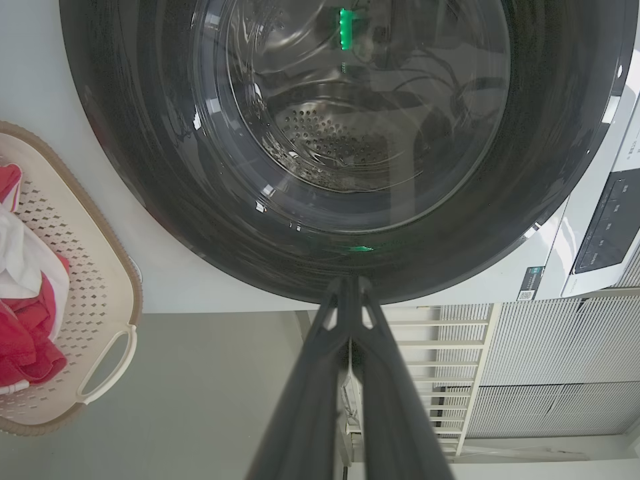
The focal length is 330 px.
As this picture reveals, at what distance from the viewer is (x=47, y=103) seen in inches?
15.11

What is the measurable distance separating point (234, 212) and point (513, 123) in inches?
13.13

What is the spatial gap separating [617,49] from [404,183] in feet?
0.772

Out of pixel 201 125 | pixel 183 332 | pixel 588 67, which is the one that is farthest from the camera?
pixel 183 332

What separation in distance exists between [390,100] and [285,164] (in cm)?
14.9

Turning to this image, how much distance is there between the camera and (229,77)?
0.365 metres

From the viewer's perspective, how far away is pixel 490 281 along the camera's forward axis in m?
0.461

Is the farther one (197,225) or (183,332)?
(183,332)

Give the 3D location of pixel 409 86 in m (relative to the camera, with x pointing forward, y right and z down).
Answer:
(0.356, 0.100, -0.173)

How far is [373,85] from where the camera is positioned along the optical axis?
36.3 centimetres

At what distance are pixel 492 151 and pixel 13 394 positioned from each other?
57.7cm

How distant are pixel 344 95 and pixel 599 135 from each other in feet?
0.862

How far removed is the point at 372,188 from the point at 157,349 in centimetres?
61.5

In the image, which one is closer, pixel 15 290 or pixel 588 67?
pixel 588 67

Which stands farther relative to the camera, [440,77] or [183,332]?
[183,332]

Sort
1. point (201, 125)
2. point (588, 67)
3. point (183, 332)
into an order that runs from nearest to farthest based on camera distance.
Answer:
point (588, 67), point (201, 125), point (183, 332)

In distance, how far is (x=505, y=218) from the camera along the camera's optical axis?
1.180 feet

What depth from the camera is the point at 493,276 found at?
457 millimetres

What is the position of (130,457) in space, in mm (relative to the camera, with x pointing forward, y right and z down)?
(651, -363, 418)

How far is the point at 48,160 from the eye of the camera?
1.250ft

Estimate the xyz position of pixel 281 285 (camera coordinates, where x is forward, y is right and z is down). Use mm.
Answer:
(439, -50, 60)

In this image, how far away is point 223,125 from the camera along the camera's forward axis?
38.7 cm

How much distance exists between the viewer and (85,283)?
18.49 inches
